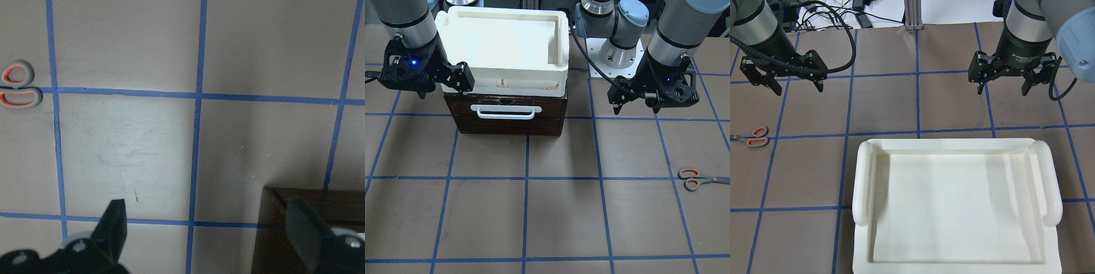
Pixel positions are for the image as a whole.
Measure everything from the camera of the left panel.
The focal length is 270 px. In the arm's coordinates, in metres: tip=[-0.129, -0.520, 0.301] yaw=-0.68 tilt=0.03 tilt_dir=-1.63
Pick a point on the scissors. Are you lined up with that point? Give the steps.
Scissors: pixel (17, 86)
Going straight down, the gripper lands at: (195, 119)
Error right in the picture ≈ -0.289 m
Error up in the picture ≈ 0.060 m
Picture right, in the arm's axes = (cos(yaw), sin(yaw)) = (cos(-0.68), sin(-0.68)) = (0.778, -0.629)
Picture up, in the arm's axes = (-sin(yaw), cos(yaw)) = (0.629, 0.778)
Move = error right * picture right + error up * picture up = -0.289 * (0.778, -0.629) + 0.060 * (0.629, 0.778) = (-0.187, 0.228) m
Goal = tip + move = (-0.129, -0.520) + (-0.187, 0.228) = (-0.316, -0.292) m
Length of the move = sqrt((-0.187)^2 + 0.228^2) = 0.295 m
Lined up (within 0.02 m)? 0.295 >= 0.02, so no
